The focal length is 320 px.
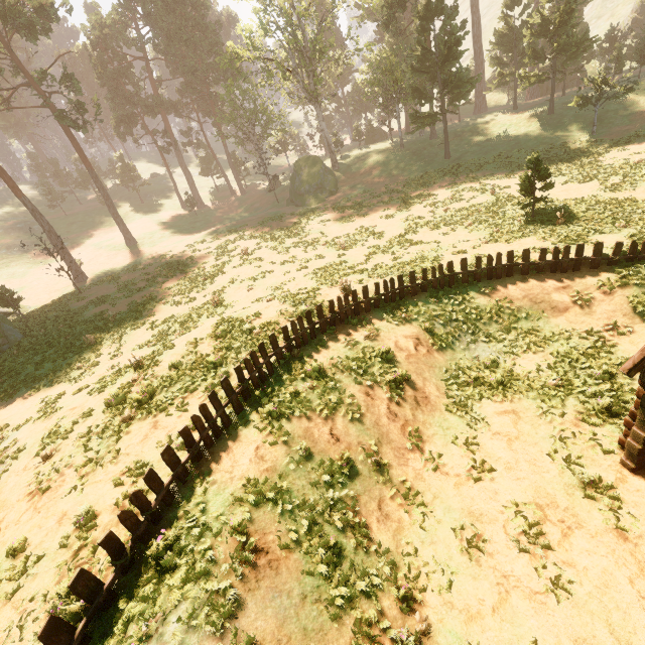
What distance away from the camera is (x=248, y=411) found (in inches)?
397

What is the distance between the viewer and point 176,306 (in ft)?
72.3

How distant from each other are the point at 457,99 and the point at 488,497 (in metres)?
37.9

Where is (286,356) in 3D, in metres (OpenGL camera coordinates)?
(-1.33, -1.26, -12.03)

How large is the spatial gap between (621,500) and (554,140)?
3414cm

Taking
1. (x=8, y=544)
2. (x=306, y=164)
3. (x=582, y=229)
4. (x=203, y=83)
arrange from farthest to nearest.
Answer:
(x=203, y=83), (x=306, y=164), (x=582, y=229), (x=8, y=544)

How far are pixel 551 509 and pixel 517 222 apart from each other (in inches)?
667

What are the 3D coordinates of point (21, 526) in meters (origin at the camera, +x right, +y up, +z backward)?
(-7.30, -4.95, -7.83)

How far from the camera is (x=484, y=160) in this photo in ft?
105

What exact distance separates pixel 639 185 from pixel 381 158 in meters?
27.7

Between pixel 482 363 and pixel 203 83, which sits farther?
pixel 203 83

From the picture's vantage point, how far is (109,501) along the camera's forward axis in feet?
25.6

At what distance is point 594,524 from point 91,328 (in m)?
27.3

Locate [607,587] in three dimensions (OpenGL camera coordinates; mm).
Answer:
(5742, -5335, -6504)

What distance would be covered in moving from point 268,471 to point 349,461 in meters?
2.40

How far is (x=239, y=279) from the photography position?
2350cm

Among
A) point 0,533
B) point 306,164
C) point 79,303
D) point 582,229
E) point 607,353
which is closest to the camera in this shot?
point 0,533

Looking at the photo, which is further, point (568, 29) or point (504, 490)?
point (568, 29)

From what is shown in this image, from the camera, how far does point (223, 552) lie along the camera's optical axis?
651 cm

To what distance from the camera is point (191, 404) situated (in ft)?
35.3

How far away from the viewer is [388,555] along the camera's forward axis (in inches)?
307

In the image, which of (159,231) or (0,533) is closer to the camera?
(0,533)

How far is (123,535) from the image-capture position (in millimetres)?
6941
